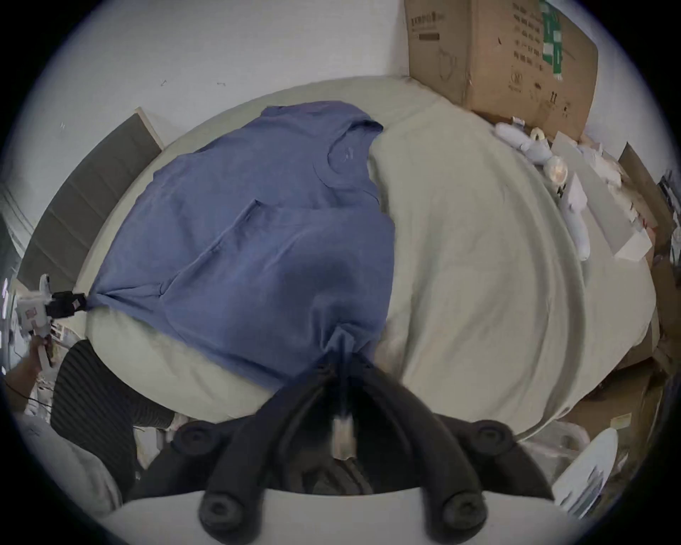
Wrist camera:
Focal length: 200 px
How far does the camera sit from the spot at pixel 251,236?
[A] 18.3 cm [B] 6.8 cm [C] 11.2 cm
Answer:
A
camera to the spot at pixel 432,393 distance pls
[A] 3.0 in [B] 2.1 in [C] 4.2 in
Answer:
C
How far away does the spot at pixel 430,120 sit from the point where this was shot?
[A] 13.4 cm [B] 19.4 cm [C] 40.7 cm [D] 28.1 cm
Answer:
D
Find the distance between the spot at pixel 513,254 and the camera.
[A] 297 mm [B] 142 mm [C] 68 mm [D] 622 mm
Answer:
B
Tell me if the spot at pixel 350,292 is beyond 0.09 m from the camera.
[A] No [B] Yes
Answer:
B
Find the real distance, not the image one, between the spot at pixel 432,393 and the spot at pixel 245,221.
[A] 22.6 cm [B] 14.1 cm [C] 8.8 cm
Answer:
A
